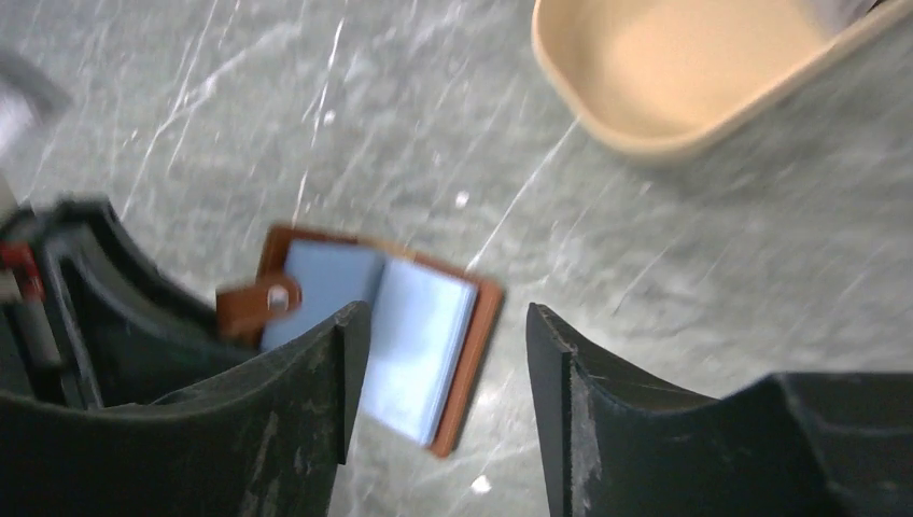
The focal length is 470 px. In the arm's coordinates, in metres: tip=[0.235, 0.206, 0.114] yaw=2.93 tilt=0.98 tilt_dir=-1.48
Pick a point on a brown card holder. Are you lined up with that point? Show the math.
Brown card holder: at (489, 293)
Going straight down, the gripper lands at: (537, 300)
Offset right in the picture ≈ -0.024 m
Offset up in the picture ≈ 0.004 m
Picture right, in the arm's axes = (cos(yaw), sin(yaw)) = (cos(2.93), sin(2.93)) = (-0.978, 0.210)
Picture up, in the arm's axes = (-sin(yaw), cos(yaw)) = (-0.210, -0.978)
Move = offset right × picture right + offset up × picture up = -0.024 × (-0.978, 0.210) + 0.004 × (-0.210, -0.978) = (0.023, -0.009) m
Goal = tip + move = (0.235, 0.206) + (0.023, -0.009) = (0.258, 0.197) m
Length of the move = √(0.023² + (-0.009)²) = 0.025 m
Lined up (within 0.02 m)? 0.025 ≥ 0.02, so no
